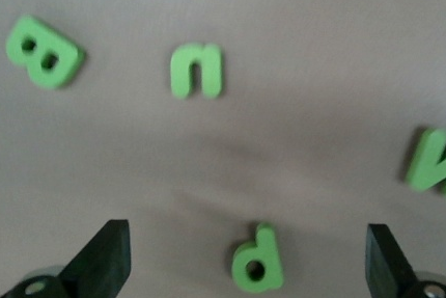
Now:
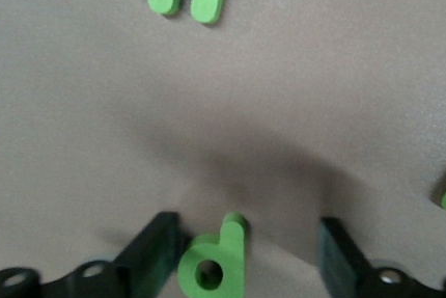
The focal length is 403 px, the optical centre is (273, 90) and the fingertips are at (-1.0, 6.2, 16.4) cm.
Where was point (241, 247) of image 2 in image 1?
[275, 246]
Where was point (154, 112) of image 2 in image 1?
[190, 166]
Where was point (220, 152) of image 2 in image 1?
[244, 182]
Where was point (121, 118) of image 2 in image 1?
[167, 176]
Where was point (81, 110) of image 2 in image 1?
[137, 176]
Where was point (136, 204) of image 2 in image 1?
[190, 233]
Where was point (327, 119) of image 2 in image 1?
[312, 142]
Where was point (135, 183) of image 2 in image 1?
[187, 218]
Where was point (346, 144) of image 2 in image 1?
[330, 156]
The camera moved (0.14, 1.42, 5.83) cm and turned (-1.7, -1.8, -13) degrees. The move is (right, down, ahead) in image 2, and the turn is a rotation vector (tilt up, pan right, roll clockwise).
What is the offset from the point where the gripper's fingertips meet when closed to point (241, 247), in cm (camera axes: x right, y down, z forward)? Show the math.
Match in image 1: (275, 246)
Lens distortion: small
Corrected for the turn = (275, 246) rotated by (1.7, 1.8, 13) degrees = (254, 230)
Shift in y = 230 - 247 = -17 px
Pixels from centre = 230 - 90 = 140 px
Depth = (focal length * move down - pixels from centre * move ahead) / shift = (403 * 1.42 - 140 * 5.83) / (-17) = (572.26 - 816.2) / (-17) = -243.94 / (-17) = 14.3 cm
Right of the camera = (x - centre x) * depth / focal length = (241 - 273) * 14.3 / 403 = -1.1 cm
Down from the camera = (y - centre y) * depth / focal length = (247 - 90) * 14.3 / 403 = 5.6 cm
Offset = (right, down, depth) - fingertips = (-1.1, 5.6, 14.3) - (-1.0, 6.2, 16.4) = (-0.1, -0.6, -2.1) cm
If I closed now, would that point be between the fingertips? yes
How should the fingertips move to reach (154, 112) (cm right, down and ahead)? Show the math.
Match in image 1: (190, 166)
Lens distortion: small
Corrected for the turn = (190, 166) rotated by (1.7, 1.8, 13) degrees = (190, 134)
Shift in x = 190 - 154 = 36 px
Pixels from centre = 190 - 273 = -83 px
Depth = (focal length * move right - pixels from centre * move ahead) / shift = (403 * 0.14 - (-83) * 5.83) / 36 = (56.42 - (-483.89)) / 36 = 540.31 / 36 = 15.0 cm
Right of the camera = (x - centre x) * depth / focal length = (154 - 273) * 15.0 / 403 = -4.4 cm
Down from the camera = (y - centre y) * depth / focal length = (112 - 90) * 15.0 / 403 = 0.8 cm
Offset = (right, down, depth) - fingertips = (-4.4, 0.8, 15.0) - (-1.0, 6.2, 16.4) = (-3.4, -5.4, -1.4) cm
If I closed now, would that point be between the fingertips? no
